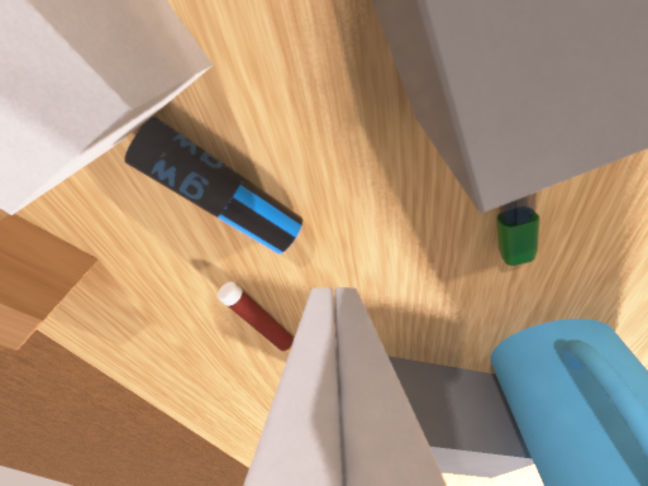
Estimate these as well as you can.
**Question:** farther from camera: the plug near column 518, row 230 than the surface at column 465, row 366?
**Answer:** no

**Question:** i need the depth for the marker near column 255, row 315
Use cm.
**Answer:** Roughly 17.9 cm from the viewpoint.

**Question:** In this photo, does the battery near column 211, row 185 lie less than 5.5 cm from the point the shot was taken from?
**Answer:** no

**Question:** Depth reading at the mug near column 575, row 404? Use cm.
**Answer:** About 16.1 cm.

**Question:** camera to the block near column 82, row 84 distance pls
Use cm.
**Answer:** 5.7 cm from the camera.

